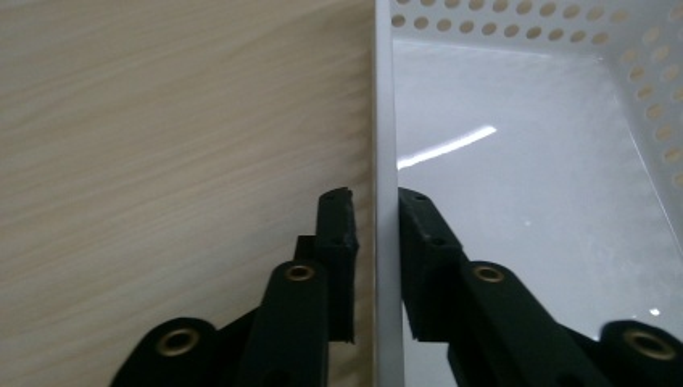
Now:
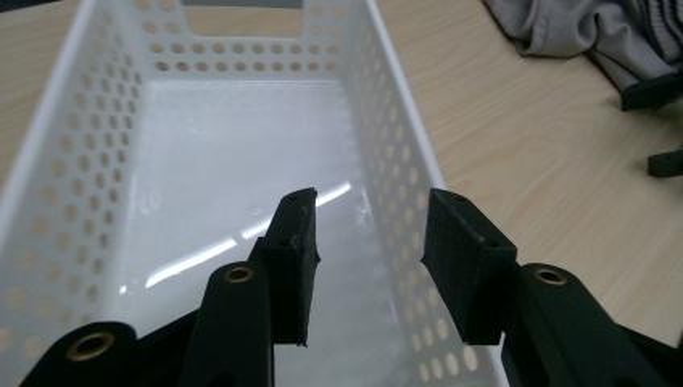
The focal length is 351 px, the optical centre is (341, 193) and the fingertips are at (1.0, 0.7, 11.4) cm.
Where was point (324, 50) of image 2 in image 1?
[607, 16]
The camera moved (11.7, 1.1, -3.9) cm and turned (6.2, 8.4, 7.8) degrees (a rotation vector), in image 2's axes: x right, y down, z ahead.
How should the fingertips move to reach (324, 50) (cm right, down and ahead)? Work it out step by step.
Same point in image 1: (607, 16)
Lens distortion: small
Without the rotation = (607, 16) rotated by (-6.2, -8.4, -7.8) degrees = (504, 48)
Shift in x = 504 - 324 = 180 px
Pixels from centre = 504 - 341 = 163 px
Depth = (focal length × move right - pixels from centre × move ahead) / shift = (351 × 11.7 - 163 × (-3.9)) / 180 = (4106.7 - (-635.7)) / 180 = 4742.4 / 180 = 26.3 cm
Right of the camera = (x - centre x) × depth / focal length = (324 - 341) × 26.3 / 351 = -1.3 cm
Down from the camera = (y - centre y) × depth / focal length = (50 - 193) × 26.3 / 351 = -10.7 cm
Offset = (right, down, depth) - fingertips = (-1.3, -10.7, 26.3) - (1.0, 0.7, 11.4) = (-2.3, -11.4, 14.9) cm
Between the fingers? no
